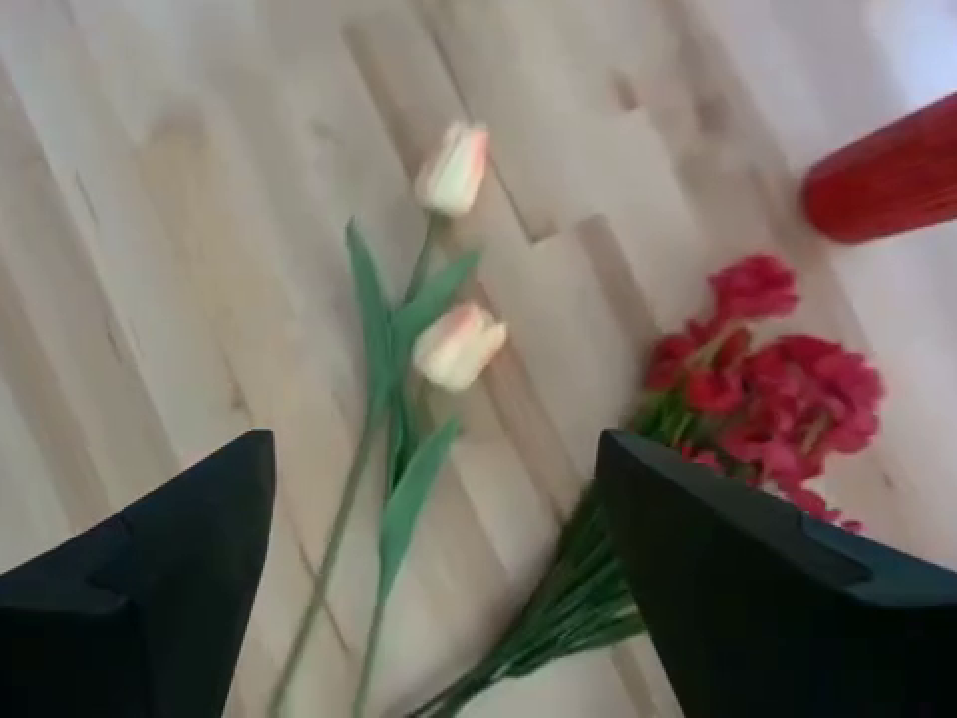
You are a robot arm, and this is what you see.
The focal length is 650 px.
(1) Which direction and how far sideways to align the fingertips with the ribbed red vase seen at (x=938, y=168)? Measure in cm.
Solution: Right 22.0 cm.
(2) How far must I push the gripper forward so the fingertips line up with the green stem seen at (x=375, y=415)? Measure in cm.
Solution: Approximately 21.7 cm.
(3) Teleop question: on the wrist feed, do I drive up or down to aim at the ribbed red vase seen at (x=938, y=168)?
Solution: Up.
(4) Where does the green stem seen at (x=375, y=415) sit laterally compared with the fingertips? Measure in cm.
Solution: Left 1.9 cm.
(5) The ribbed red vase seen at (x=938, y=168): how far in front of the fingers, along the direction the hand points? Measure in cm.
Solution: Approximately 18.6 cm.
